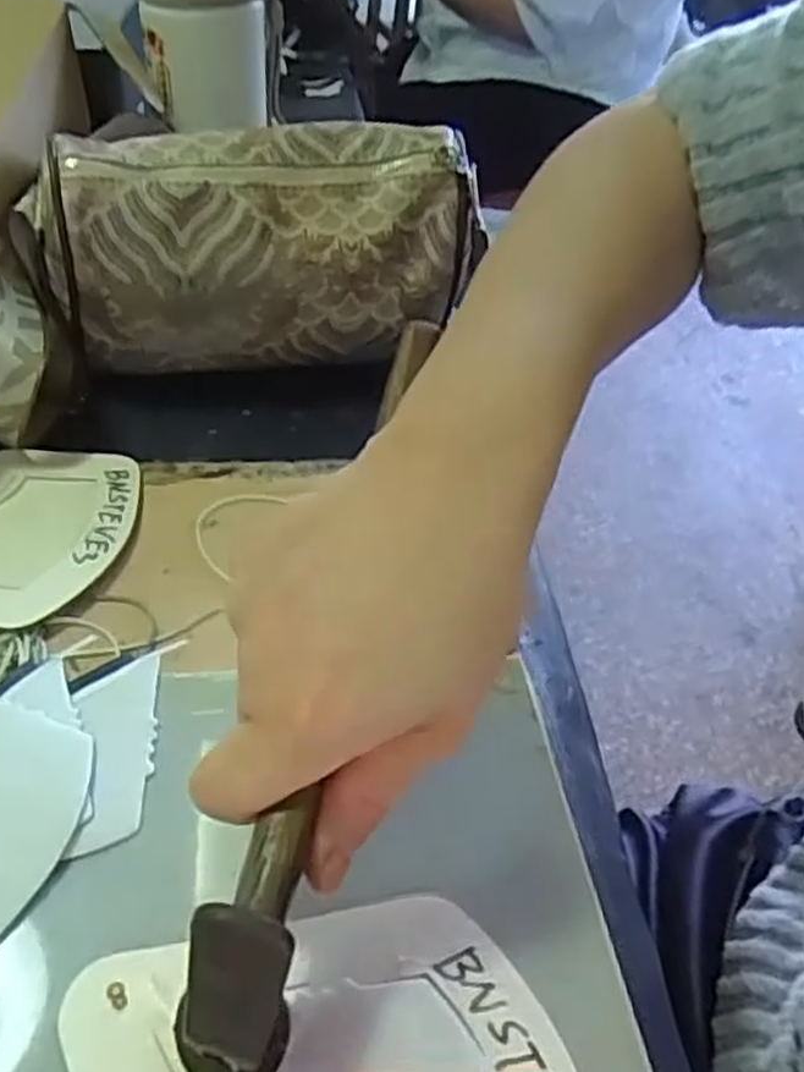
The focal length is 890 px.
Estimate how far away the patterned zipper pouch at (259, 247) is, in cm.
50.8
